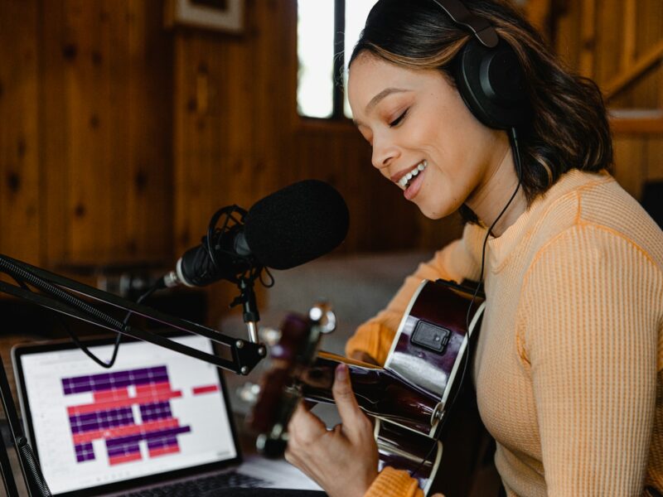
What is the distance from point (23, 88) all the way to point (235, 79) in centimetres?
104

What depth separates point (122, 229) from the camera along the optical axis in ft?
10.6

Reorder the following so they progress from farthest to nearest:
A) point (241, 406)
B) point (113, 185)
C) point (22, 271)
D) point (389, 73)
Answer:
point (113, 185)
point (241, 406)
point (389, 73)
point (22, 271)

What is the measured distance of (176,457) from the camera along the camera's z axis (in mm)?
1207

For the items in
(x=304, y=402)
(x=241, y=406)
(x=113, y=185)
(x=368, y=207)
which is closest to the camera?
(x=304, y=402)

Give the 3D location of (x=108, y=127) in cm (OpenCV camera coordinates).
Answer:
(-97, -52, 314)

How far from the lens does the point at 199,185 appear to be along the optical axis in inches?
134

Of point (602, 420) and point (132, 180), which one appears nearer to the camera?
point (602, 420)

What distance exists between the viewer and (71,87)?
3.00 metres

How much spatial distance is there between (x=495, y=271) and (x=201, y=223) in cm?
252

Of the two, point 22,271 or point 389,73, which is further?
point 389,73

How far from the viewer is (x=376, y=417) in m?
1.19

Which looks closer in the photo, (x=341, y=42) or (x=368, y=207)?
(x=341, y=42)

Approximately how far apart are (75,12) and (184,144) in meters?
0.72

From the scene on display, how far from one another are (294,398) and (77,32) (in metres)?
2.79

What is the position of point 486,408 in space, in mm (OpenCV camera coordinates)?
(217, 224, 1007)

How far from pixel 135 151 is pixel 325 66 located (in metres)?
1.32

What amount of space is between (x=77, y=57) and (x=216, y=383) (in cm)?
216

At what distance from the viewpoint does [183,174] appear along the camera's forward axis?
11.0ft

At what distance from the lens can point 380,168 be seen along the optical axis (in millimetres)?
1087

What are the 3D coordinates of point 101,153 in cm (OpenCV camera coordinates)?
(-100, -41, 312)

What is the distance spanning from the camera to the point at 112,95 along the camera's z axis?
10.3 ft

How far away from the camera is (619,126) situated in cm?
289
